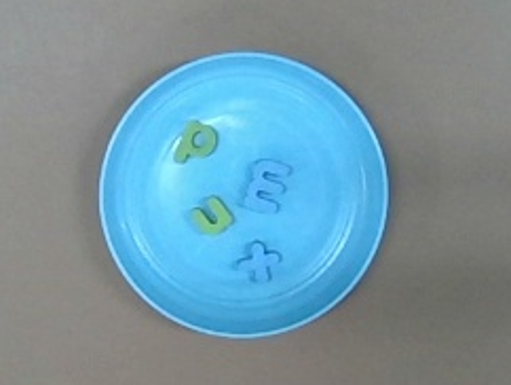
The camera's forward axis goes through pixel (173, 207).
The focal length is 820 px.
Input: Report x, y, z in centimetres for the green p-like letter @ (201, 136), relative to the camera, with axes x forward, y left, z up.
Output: (58.3, -2.0, 5.1)
